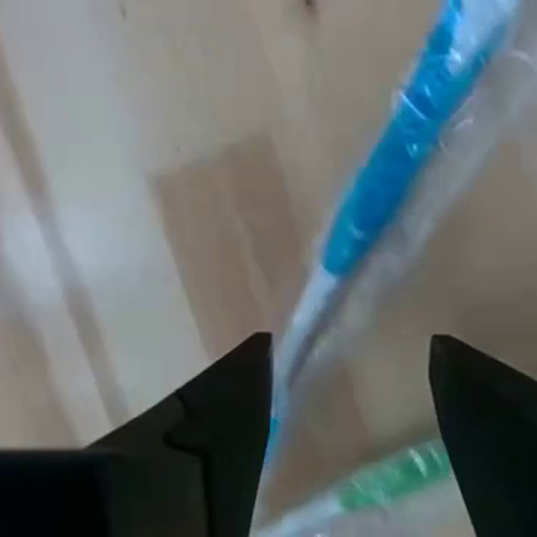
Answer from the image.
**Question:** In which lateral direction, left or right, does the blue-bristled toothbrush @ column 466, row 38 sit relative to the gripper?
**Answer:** right

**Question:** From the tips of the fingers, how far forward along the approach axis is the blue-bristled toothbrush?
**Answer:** about 1.3 cm

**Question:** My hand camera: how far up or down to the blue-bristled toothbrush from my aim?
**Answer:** up 6.6 cm

